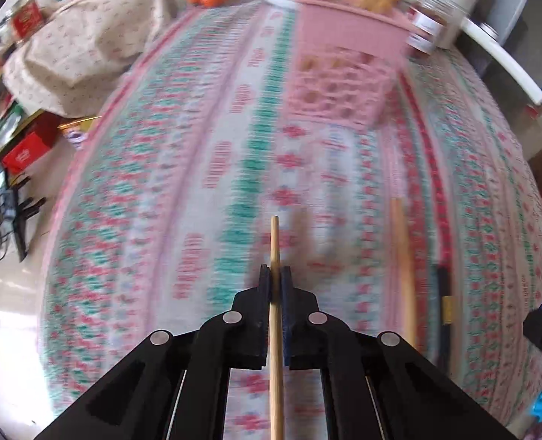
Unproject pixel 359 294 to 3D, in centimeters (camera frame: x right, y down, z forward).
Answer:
(4.9, 4.2, 11.7)

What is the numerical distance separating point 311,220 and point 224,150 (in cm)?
7.4

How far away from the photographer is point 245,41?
0.204 m

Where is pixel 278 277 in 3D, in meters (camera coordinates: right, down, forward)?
(0.004, 0.029, 0.115)

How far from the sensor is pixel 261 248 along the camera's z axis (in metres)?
0.126

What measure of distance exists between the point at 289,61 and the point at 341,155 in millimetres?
123

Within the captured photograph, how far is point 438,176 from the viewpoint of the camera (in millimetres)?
148

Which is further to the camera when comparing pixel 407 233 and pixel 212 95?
pixel 212 95

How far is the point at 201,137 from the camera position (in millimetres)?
153

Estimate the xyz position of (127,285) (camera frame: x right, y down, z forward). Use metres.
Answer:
(-0.085, 0.039, 0.114)

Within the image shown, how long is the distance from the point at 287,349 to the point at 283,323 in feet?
0.038

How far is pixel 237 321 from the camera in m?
0.078

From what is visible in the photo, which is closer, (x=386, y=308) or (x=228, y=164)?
(x=386, y=308)

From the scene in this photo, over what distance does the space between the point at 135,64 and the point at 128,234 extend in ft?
0.704

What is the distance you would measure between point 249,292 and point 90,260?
0.112m

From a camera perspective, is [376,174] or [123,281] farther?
[376,174]

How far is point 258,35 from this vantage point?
211mm

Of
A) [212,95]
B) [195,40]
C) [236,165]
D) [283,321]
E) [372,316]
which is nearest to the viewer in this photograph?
[283,321]

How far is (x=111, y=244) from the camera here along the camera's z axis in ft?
0.401

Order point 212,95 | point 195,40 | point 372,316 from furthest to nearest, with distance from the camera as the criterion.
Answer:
point 195,40, point 212,95, point 372,316

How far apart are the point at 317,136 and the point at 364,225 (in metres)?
0.071

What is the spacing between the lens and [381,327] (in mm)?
109

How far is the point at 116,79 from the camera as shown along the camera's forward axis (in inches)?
16.34
